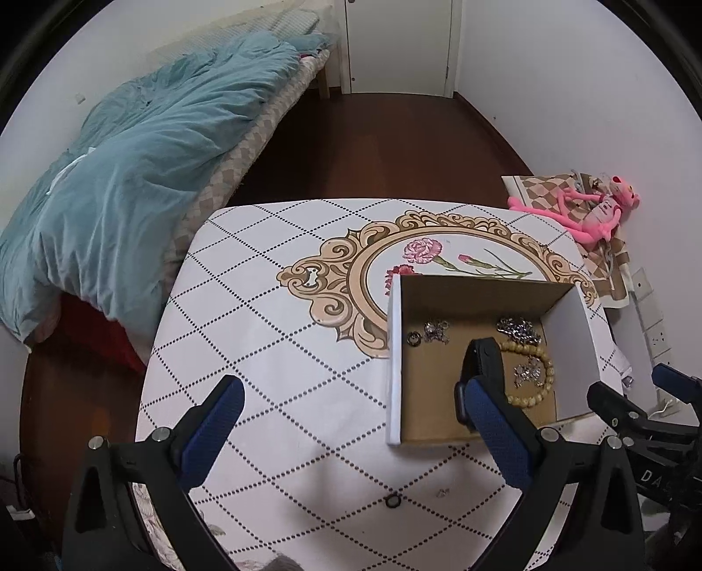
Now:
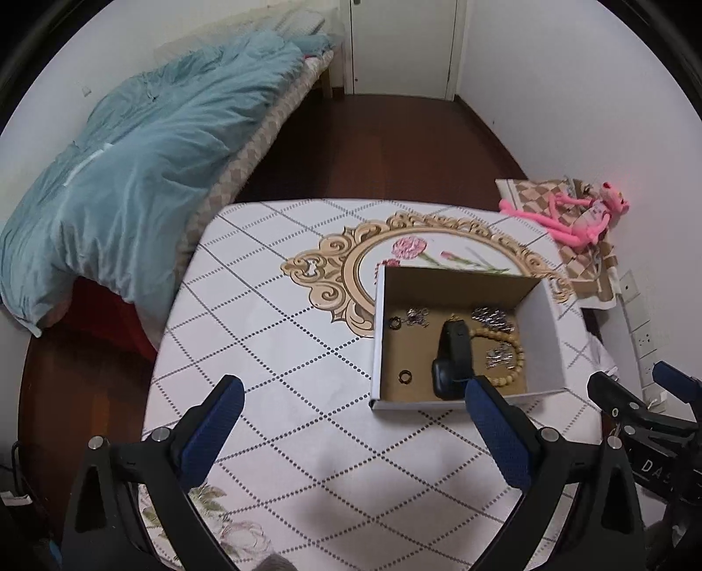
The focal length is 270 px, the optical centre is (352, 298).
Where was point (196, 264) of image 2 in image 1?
[184, 275]
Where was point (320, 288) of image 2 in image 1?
[322, 300]
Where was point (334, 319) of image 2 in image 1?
[340, 337]
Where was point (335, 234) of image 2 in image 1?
[338, 238]
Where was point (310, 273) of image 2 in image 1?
[311, 284]
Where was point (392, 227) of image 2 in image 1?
[403, 228]
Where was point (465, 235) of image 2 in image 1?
[482, 235]
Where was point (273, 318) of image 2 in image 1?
[269, 337]
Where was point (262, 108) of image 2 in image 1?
[256, 105]
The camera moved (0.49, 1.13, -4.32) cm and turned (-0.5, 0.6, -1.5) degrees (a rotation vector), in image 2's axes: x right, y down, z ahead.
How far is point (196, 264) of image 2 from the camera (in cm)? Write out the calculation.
Same point in image 1: (184, 275)
Lens distortion: too large to triangulate
Estimated depth ≈ 33.9 cm
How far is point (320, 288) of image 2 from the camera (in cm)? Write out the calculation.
Same point in image 1: (322, 300)
Lens distortion: small
Corrected for the turn = (322, 300) rotated by (0.5, -0.6, 1.5) degrees = (319, 297)
Shift in y = 297 - 288 = 9 px, too small to triangulate
Estimated depth ≈ 31.5 cm
